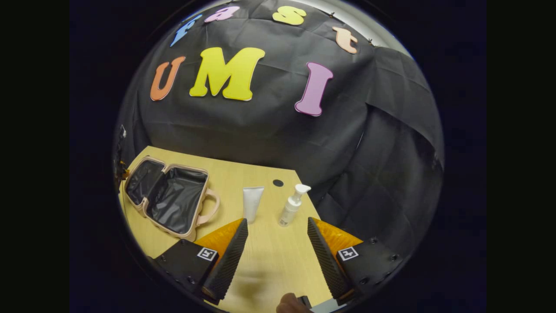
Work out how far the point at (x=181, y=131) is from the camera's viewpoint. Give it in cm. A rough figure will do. Somewhere near 61 cm.
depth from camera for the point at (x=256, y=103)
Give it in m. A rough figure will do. Its depth is about 0.61 m.
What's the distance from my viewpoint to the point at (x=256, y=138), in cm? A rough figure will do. Looks like 72 cm.
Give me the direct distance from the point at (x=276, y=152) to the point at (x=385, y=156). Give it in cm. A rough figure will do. They're about 68 cm apart.
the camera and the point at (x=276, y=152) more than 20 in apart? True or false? True
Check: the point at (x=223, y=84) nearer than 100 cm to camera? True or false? True
